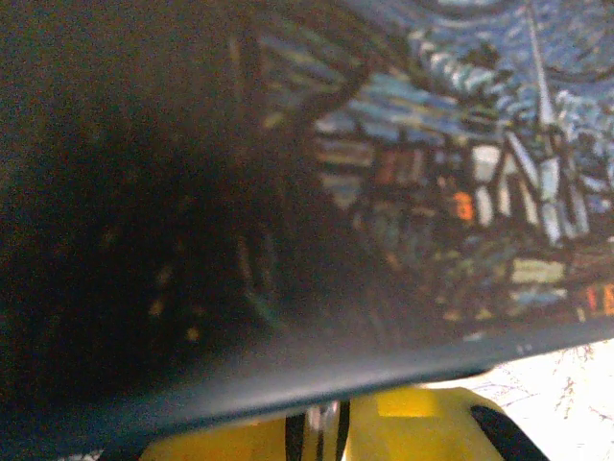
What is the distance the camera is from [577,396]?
5.97 inches

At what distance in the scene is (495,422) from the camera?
2.32 inches

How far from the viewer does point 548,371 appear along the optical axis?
0.147 metres

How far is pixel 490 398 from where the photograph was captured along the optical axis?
13.1 cm

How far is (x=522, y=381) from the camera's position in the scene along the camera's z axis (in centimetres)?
13.9

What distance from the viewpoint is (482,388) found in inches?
5.12

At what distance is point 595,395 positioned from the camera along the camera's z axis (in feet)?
0.515

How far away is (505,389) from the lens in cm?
13.5

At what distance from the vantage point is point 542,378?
0.144 m
